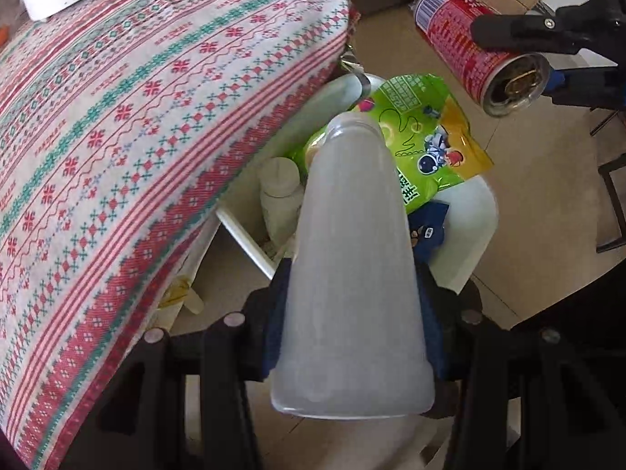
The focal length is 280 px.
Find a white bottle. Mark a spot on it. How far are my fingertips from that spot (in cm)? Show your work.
Where the fingertips would meet: pixel (351, 269), depth ≈ 13.1 cm
White bottle: pixel (281, 191), depth ≈ 25.4 cm
Forward = object depth - fingertip depth = 25.4 - 13.1 = 12.3 cm
Right of the fingertips ≈ -6.5 cm
Down from the fingertips ≈ -3.9 cm
Distance = sqrt(forward^2 + right^2 + down^2) = sqrt(12.3^2 + (-6.5)^2 + (-3.9)^2) = 14.4 cm
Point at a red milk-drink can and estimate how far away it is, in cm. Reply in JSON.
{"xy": [504, 82], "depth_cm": 12.8}
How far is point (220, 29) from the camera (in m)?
0.191
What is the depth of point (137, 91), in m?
0.151
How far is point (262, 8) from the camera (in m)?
0.214
